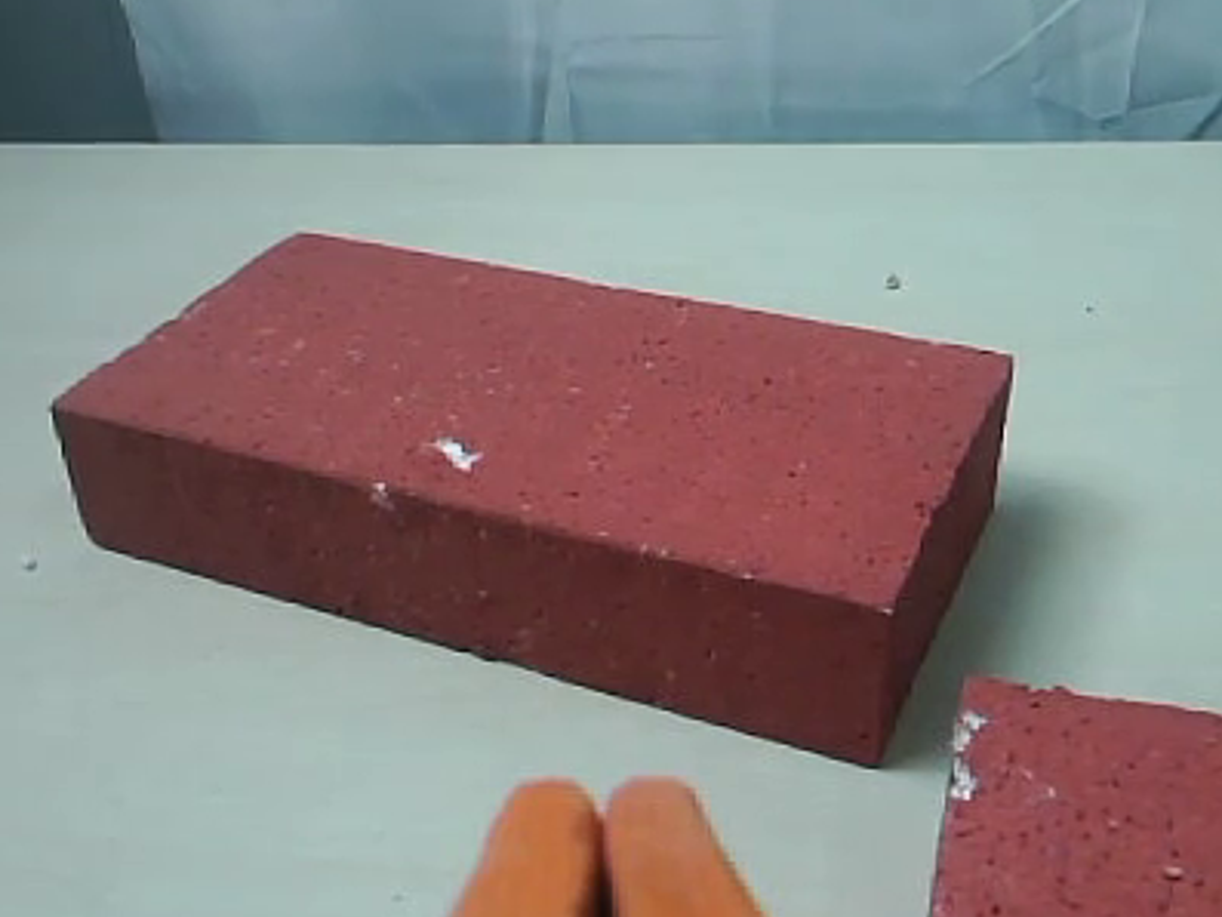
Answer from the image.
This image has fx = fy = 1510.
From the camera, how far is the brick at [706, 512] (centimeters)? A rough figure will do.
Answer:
36 centimeters or so.
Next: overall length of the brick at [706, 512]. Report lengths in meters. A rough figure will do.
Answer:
Somewhere around 0.24 meters.
